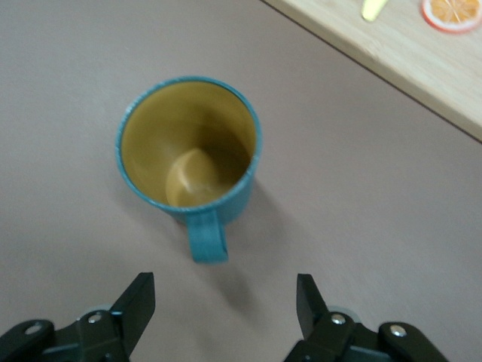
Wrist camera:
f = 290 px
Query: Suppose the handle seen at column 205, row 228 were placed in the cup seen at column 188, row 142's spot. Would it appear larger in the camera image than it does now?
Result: no
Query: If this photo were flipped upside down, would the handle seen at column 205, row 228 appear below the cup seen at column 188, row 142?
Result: no
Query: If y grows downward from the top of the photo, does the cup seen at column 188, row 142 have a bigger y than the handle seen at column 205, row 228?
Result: no
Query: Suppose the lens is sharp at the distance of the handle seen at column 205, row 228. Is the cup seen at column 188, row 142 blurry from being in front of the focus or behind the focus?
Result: behind the focus
